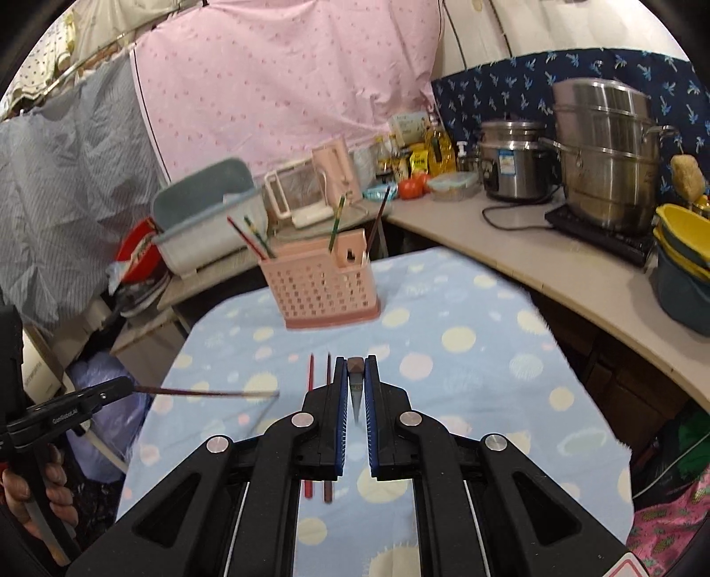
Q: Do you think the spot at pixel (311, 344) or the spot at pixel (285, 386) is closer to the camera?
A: the spot at pixel (285, 386)
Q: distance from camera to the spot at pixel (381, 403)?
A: 8.9 centimeters
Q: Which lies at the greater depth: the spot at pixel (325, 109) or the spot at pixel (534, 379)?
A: the spot at pixel (325, 109)
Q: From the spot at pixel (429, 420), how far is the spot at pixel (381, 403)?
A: 1.9 centimeters
